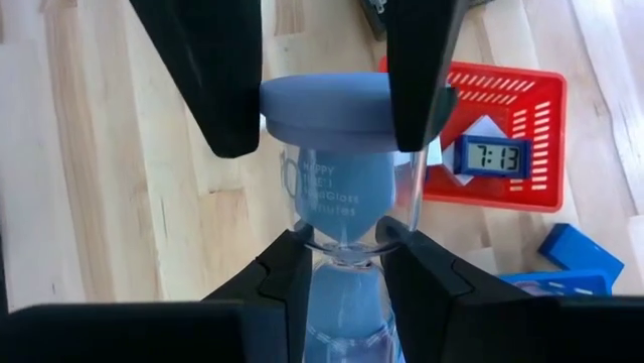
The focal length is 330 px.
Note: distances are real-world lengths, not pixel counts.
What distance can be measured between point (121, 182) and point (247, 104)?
0.967 feet

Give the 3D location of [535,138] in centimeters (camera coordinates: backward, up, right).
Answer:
(-28.2, 3.5, 18.7)

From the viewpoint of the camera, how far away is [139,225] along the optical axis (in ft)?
1.000

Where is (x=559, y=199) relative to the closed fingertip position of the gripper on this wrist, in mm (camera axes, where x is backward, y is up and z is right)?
(-143, 3, 176)

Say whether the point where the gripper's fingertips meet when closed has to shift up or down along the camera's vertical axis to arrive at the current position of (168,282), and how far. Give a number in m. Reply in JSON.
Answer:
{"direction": "down", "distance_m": 0.077}

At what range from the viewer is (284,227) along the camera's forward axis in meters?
0.307

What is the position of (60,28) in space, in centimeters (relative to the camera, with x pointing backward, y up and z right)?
(-32.1, 14.8, -25.6)

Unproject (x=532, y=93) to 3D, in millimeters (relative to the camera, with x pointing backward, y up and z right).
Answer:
(-284, 74, 186)

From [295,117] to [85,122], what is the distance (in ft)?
1.099

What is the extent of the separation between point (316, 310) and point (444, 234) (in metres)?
0.254

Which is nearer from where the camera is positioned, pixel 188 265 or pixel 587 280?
pixel 587 280

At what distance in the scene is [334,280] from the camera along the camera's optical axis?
82mm

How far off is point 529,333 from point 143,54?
371 millimetres

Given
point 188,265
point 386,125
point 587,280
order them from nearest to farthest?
point 386,125, point 587,280, point 188,265

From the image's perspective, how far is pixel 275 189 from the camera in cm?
31.0

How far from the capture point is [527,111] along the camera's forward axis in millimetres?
293

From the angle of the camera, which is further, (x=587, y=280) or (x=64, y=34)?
(x=64, y=34)

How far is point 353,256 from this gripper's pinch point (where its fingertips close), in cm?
2.9

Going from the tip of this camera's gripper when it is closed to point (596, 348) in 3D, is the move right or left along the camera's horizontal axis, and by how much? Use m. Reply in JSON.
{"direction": "right", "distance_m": 0.021}

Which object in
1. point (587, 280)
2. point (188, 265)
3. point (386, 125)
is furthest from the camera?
point (188, 265)

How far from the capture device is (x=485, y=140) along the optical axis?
0.930 ft

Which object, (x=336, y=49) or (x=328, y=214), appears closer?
(x=328, y=214)

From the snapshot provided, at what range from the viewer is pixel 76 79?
0.317 metres

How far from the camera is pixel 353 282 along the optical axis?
0.082 m

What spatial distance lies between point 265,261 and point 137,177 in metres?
0.284

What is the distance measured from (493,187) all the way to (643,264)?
0.161 meters

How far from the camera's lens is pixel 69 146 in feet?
1.018
